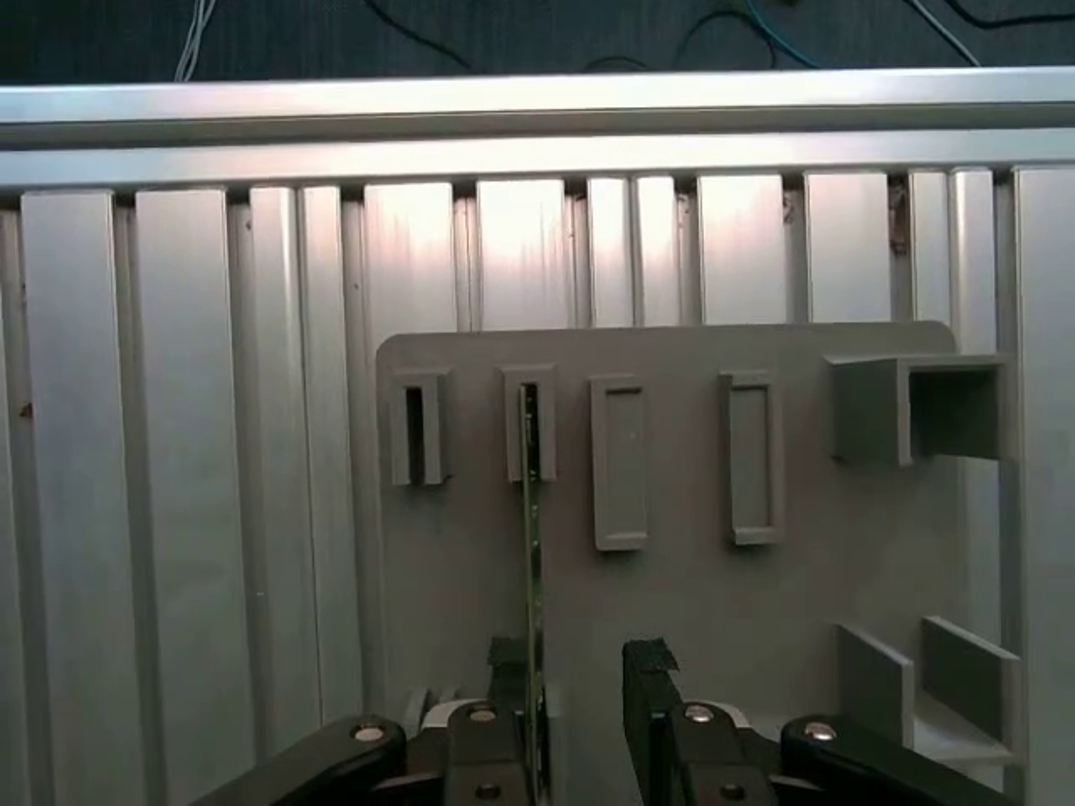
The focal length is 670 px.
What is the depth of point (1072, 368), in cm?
24.6
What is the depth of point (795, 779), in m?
0.11
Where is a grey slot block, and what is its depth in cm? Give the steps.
Location: (617, 398)
Opposite edges: (617, 377), (622, 549)
Size in pixels = sqrt((622 - 617)**2 + (549 - 377)**2) = 172 px
Real size ~ 5.8 cm
Depth = focal length * real size / size in pixels = 670 * 5.8 / 172 = 22.6 cm
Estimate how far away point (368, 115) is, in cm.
23.4
